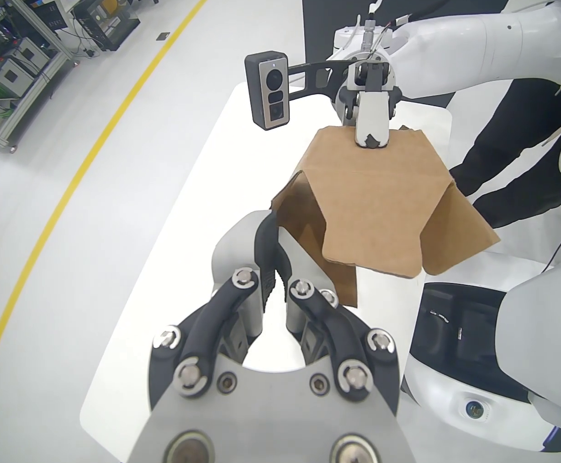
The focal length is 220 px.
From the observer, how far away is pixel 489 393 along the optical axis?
1.939 ft

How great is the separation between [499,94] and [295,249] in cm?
199.3

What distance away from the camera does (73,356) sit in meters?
1.167

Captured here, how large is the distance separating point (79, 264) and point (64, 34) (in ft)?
8.184

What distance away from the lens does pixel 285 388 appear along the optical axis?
0.059 meters

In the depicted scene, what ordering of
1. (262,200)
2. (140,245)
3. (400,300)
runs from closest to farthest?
(400,300) < (262,200) < (140,245)

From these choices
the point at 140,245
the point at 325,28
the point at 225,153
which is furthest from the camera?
the point at 140,245

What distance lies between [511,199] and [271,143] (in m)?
0.868

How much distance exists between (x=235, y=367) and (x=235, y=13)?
2732 mm

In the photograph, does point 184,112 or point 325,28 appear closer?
point 325,28

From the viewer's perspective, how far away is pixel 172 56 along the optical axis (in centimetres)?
178.1

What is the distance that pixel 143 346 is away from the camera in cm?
46.0

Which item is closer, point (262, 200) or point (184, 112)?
point (262, 200)

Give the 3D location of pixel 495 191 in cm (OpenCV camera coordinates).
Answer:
(85.2, -15.7, 83.4)

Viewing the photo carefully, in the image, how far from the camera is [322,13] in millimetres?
859

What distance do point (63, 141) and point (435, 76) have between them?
2.549 m

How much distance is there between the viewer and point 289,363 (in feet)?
1.359

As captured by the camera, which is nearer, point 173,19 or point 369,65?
point 369,65

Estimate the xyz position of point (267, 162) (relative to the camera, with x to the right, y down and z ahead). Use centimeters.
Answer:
(-3.3, -17.3, 55.2)

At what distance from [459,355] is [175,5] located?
353.4 cm

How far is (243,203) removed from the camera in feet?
1.737

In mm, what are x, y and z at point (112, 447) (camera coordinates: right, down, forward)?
(-357, 460, 405)

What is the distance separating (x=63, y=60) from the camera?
1895mm
